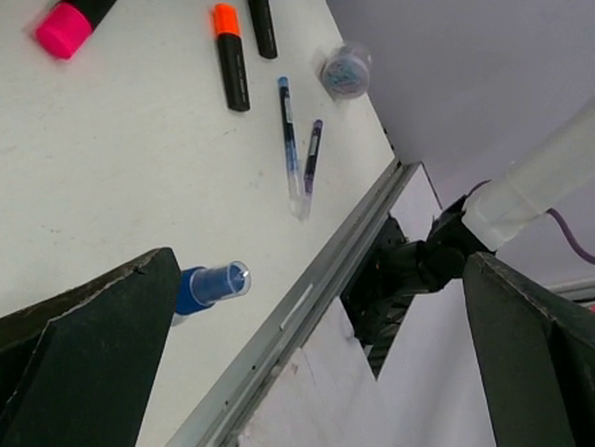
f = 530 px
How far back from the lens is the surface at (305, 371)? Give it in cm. I'd say 49.0 centimeters.
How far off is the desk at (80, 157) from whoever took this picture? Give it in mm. Roughly 357 millimeters.
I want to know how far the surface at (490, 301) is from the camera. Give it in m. About 0.121 meters from the camera.
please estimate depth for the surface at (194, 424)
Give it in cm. That's 38.3 centimeters.
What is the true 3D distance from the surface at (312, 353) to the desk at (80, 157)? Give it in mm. I'd say 273 millimeters.
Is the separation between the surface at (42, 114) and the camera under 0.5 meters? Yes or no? Yes
